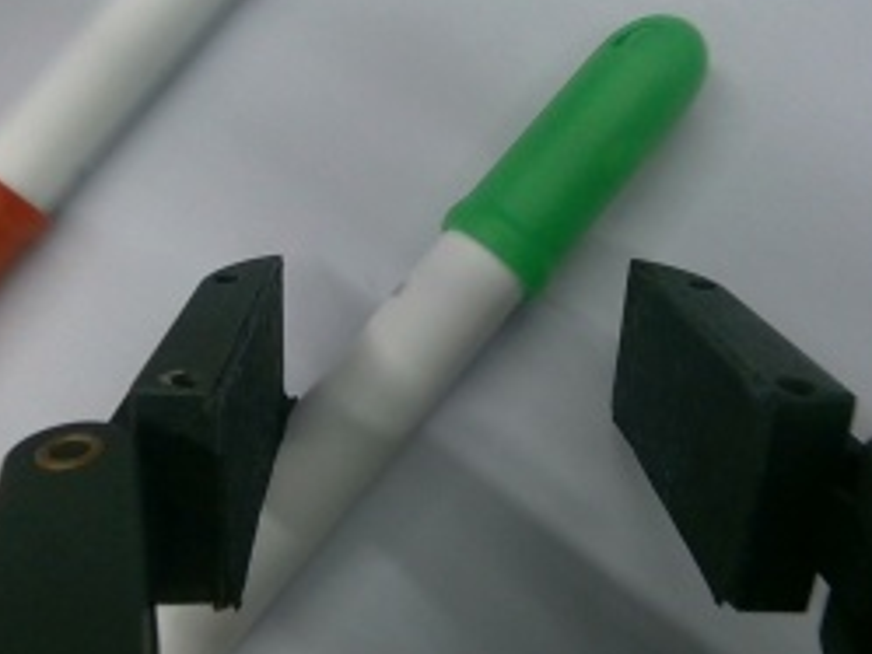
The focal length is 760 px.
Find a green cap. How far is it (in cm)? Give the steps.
Pixel: (555, 180)
Edges: (545, 108), (627, 174)
Apparent size = √((627 - 545)² + (174 - 108)²) = 105 px
True size ≈ 1.5 cm
Distance from the camera = focal length · true size / apparent size = 760 · 1.5 / 105 = 10.9 cm
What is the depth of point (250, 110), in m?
0.13
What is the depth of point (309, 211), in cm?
12.1
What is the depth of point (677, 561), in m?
0.10
